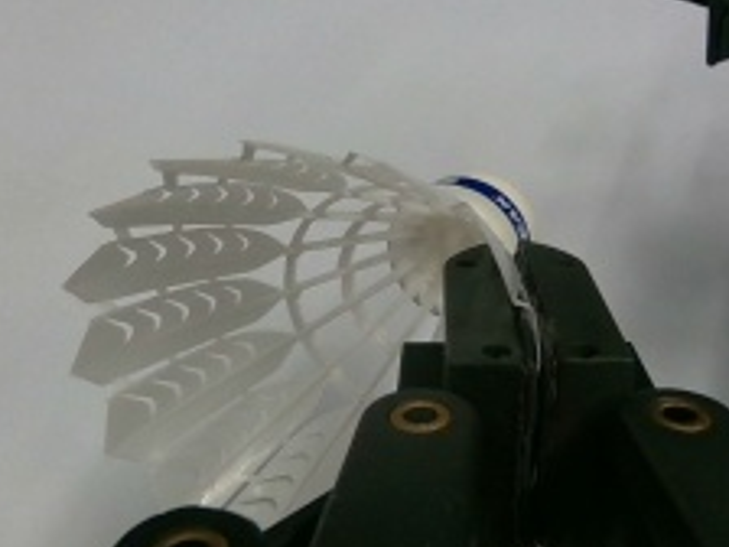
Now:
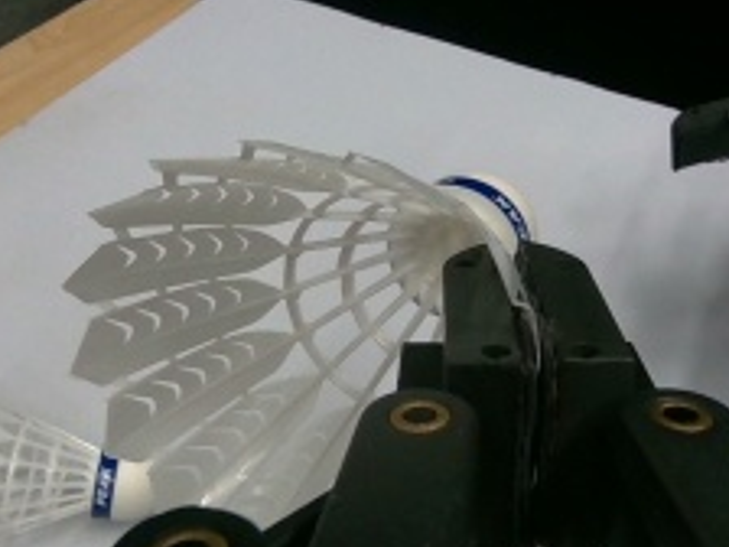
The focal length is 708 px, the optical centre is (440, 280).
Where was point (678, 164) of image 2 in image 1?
[716, 56]
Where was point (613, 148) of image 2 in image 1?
[612, 53]
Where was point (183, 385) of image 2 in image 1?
moved
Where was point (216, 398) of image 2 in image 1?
moved
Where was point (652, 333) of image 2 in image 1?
[665, 307]
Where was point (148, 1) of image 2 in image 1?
out of view
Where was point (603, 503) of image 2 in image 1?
on the gripper
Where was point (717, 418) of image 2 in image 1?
on the gripper
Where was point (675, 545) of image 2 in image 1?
on the gripper
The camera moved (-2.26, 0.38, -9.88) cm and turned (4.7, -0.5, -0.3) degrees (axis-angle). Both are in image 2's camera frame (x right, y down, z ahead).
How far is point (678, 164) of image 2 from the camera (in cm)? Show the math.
In image 1: (716, 56)
Lens distortion: small
Corrected for the turn = (716, 56) rotated by (-4.7, 0.5, 0.3) degrees = (718, 119)
Shift in y = 119 - 164 = -45 px
Pixels from centre = 119 - 280 = -161 px
Depth = (focal length · move down - pixels from centre · move ahead) / shift = (708 · 0.38 - (-161) · (-9.88)) / (-45) = (269.04 - 1590.68) / (-45) = -1321.64 / (-45) = 29.4 cm
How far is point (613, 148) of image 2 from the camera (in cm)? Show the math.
In image 1: (612, 53)
Lens distortion: small
Corrected for the turn = (612, 53) rotated by (-4.7, 0.5, 0.3) degrees = (616, 116)
Shift in y = 116 - 148 = -32 px
Pixels from centre = 116 - 280 = -164 px
Depth = (focal length · move down - pixels from centre · move ahead) / shift = (708 · 0.38 - (-164) · (-9.88)) / (-32) = (269.04 - 1620.32) / (-32) = -1351.28 / (-32) = 42.2 cm
